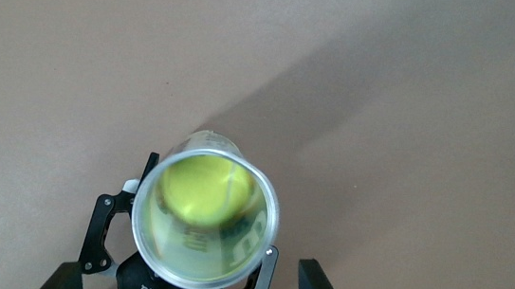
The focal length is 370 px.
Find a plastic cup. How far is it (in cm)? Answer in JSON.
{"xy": [206, 212], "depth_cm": 22.0}
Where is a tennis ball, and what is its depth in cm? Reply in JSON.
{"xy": [206, 189], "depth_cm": 21.8}
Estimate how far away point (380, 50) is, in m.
0.381
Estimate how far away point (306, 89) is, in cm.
38.9
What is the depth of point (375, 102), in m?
0.390
